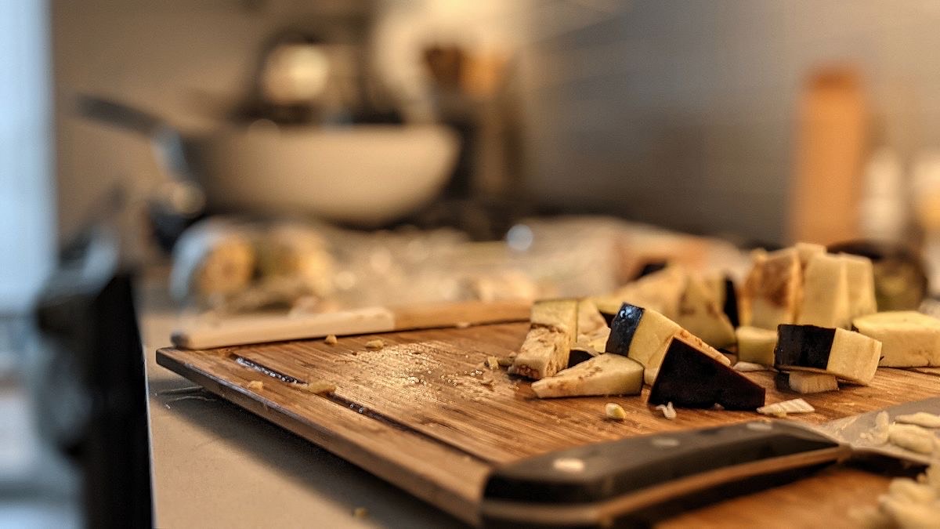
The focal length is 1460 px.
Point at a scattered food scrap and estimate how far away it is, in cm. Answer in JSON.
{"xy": [786, 407], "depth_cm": 54.0}
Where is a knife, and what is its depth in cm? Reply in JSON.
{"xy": [345, 323], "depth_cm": 67.7}
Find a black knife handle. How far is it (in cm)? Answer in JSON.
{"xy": [649, 474], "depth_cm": 44.3}
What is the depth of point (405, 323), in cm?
69.5
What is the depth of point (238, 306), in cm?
89.5
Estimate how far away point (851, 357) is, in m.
0.562
